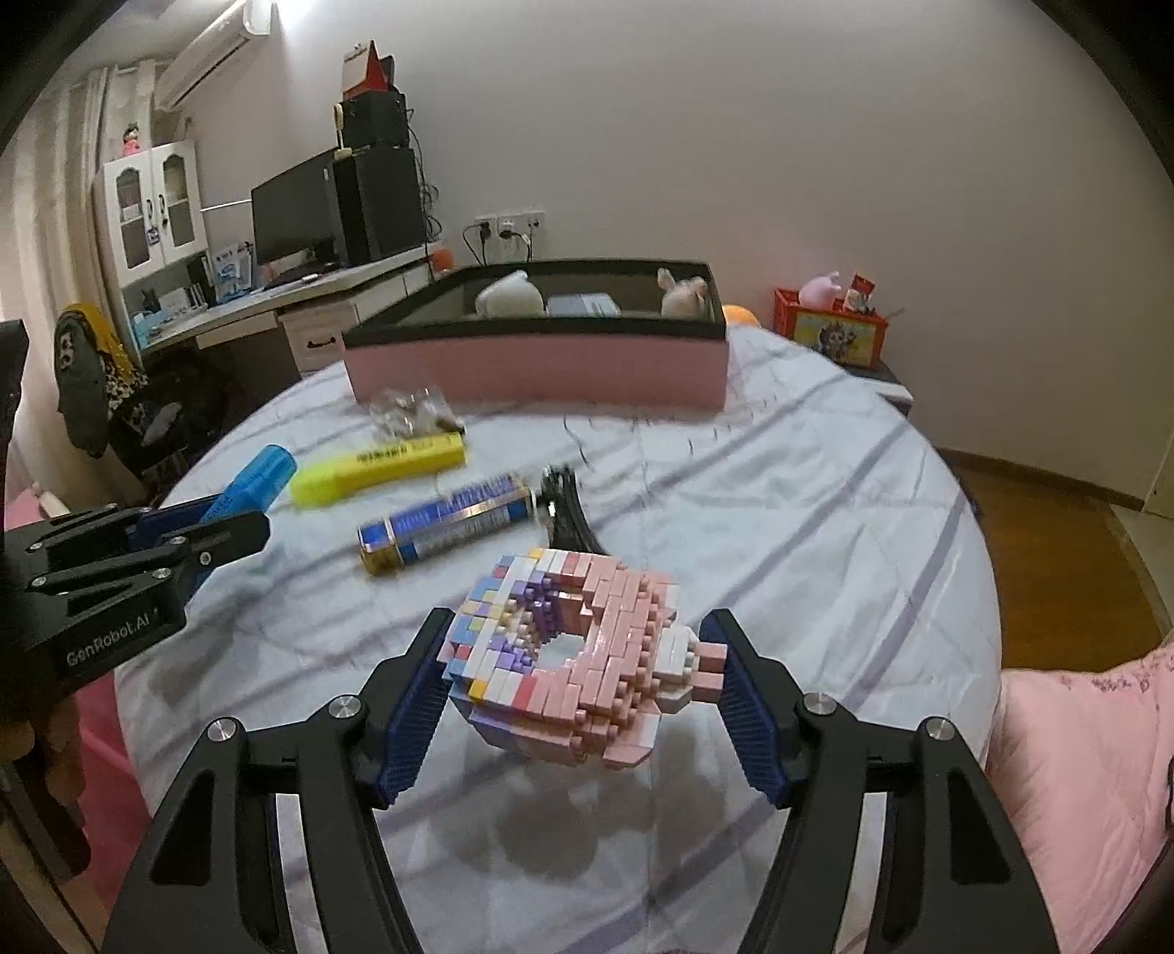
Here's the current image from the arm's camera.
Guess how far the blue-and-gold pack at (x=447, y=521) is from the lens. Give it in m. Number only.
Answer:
0.184
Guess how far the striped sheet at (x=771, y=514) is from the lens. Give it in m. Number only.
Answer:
0.187
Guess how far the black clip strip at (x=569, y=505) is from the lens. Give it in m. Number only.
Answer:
0.192
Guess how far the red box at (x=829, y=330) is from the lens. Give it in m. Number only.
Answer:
1.032
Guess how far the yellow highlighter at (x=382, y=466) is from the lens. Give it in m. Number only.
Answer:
0.222
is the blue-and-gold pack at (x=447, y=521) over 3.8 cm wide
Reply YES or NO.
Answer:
NO
